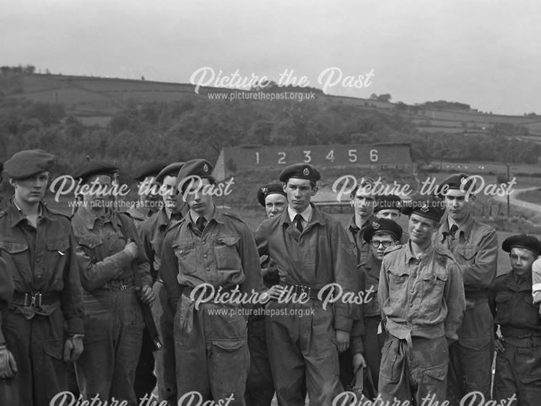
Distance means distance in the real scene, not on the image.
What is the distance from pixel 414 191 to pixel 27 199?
344 inches

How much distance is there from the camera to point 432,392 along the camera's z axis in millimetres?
5387

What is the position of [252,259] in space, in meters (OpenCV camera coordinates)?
(-0.15, 0.46, 5.69)

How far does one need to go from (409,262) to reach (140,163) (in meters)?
9.00

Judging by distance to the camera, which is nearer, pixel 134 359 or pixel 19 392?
pixel 19 392

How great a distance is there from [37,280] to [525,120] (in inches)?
724

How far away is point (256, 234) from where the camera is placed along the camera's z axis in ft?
20.4

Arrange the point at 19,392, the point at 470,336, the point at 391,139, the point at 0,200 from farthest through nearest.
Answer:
the point at 391,139 → the point at 0,200 → the point at 470,336 → the point at 19,392

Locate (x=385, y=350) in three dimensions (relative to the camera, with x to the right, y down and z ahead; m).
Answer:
(0.94, 1.20, 5.60)

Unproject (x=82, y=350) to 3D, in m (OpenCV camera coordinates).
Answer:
(-1.42, 1.11, 5.24)

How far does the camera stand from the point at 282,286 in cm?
592

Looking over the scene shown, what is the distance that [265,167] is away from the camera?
12.7 m

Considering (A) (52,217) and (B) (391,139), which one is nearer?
(A) (52,217)

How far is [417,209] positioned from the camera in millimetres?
5557

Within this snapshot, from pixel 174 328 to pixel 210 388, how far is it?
0.56 metres

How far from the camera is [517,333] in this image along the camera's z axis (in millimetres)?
6032

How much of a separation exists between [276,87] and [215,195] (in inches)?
212

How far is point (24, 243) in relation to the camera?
198 inches

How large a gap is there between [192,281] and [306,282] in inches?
39.1

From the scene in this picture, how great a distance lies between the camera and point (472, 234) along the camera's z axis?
6.08 meters

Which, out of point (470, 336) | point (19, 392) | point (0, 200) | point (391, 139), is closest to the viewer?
point (19, 392)

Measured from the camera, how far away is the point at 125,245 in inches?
232

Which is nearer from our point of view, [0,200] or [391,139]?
[0,200]
